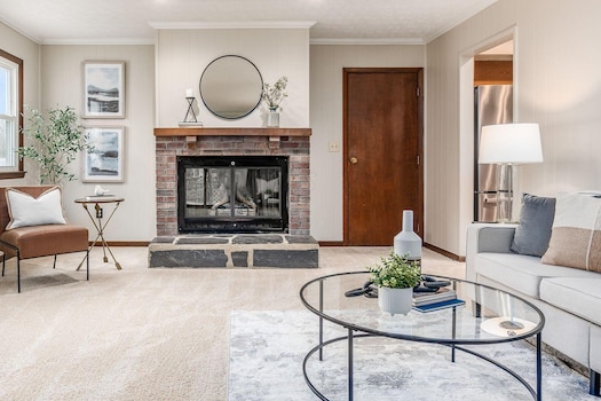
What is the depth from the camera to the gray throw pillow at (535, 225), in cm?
290.4
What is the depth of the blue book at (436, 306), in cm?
204.1
